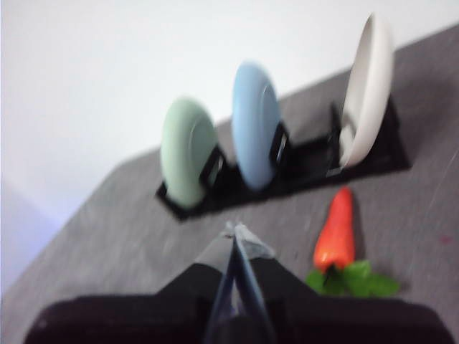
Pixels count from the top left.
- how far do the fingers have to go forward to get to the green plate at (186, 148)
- Around 340 millimeters
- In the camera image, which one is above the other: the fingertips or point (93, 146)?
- Point (93, 146)
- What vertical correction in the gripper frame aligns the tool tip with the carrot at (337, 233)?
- Down 120 millimeters
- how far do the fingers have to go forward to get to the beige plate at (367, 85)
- Around 241 millimeters
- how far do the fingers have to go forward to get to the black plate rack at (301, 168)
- Around 375 millimeters
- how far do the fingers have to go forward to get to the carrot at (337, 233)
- Around 189 millimeters
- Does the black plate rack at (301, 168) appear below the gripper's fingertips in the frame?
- No
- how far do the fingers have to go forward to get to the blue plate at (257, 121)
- Around 307 millimeters
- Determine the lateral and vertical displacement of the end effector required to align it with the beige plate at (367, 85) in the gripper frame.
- Right 142 millimeters / up 32 millimeters
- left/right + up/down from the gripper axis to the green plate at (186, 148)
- Left 71 millimeters / down 69 millimeters
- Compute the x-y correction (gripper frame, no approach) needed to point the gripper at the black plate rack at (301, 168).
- Right 109 millimeters / down 114 millimeters
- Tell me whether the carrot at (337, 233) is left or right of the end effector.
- Right
